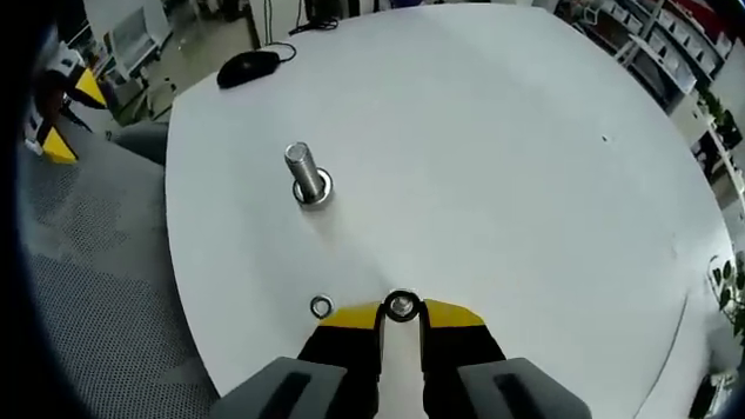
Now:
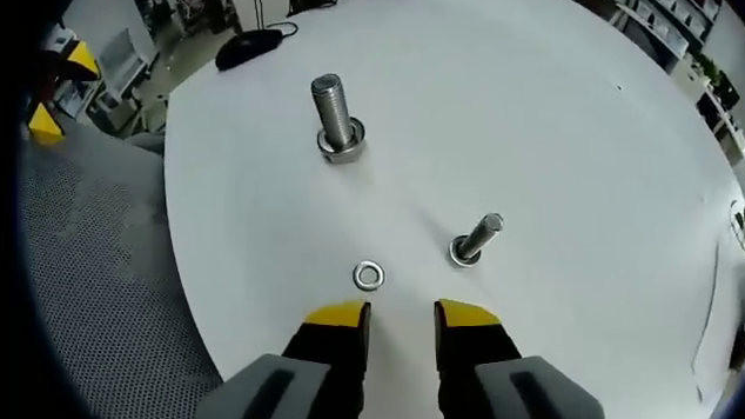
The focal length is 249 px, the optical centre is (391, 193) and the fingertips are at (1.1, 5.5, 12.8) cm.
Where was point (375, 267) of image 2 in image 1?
[328, 300]
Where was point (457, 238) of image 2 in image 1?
[398, 287]
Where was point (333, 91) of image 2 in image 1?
[303, 160]
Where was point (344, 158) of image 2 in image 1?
[314, 207]
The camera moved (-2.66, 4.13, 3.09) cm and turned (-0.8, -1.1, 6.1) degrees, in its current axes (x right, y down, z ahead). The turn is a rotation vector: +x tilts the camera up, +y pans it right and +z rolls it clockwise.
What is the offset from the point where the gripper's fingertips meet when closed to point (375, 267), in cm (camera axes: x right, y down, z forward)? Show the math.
Match in image 1: (328, 300)
Lens distortion: too large to triangulate
Estimated depth ≈ 15.0 cm
Right of the camera = (x - centre x) · depth / focal length = (375 - 391) · 15.0 / 249 = -1.0 cm
Down from the camera = (y - centre y) · depth / focal length = (267 - 193) · 15.0 / 249 = 4.5 cm
Offset = (right, down, depth) - fingertips = (-1.0, 4.5, 15.0) - (1.1, 5.5, 12.8) = (-2.1, -1.0, 2.2) cm
Between the fingers? no
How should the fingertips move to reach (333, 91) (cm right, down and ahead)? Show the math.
Match in image 1: (303, 160)
Lens distortion: too large to triangulate
Estimated depth ≈ 13.5 cm
Right of the camera ≈ -3.4 cm
Down from the camera ≈ -6.0 cm
Offset = (right, down, depth) - fingertips = (-3.4, -6.0, 13.5) - (1.1, 5.5, 12.8) = (-4.5, -11.5, 0.7) cm
Between the fingers? no
